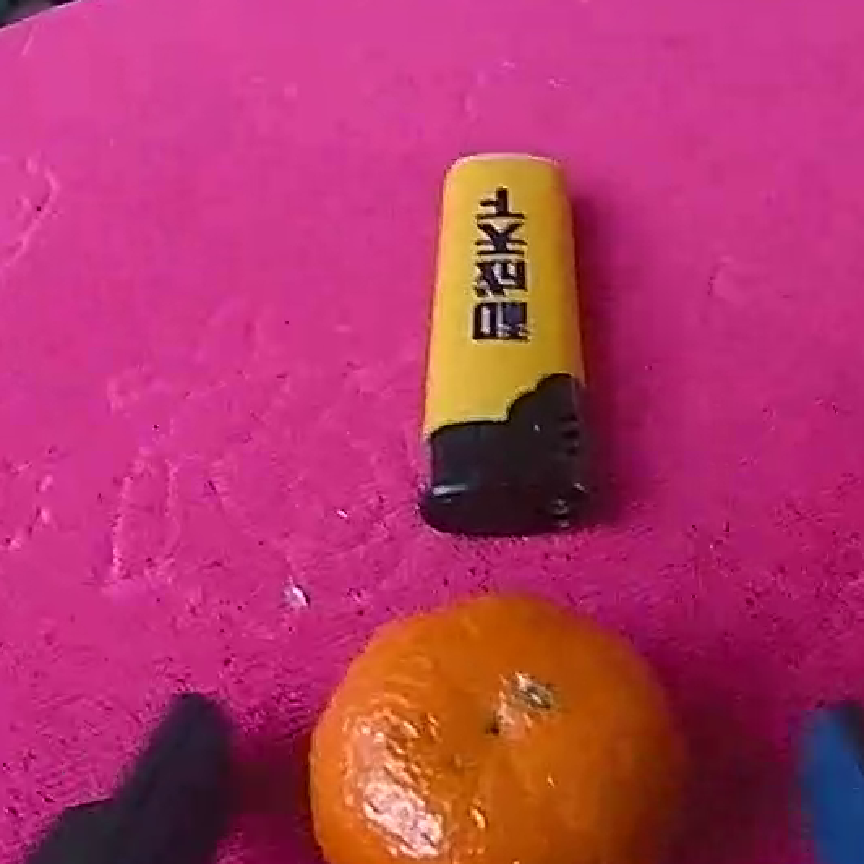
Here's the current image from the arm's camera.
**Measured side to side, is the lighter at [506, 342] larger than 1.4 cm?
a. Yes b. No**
a

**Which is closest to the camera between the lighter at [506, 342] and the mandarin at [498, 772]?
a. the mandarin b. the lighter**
a

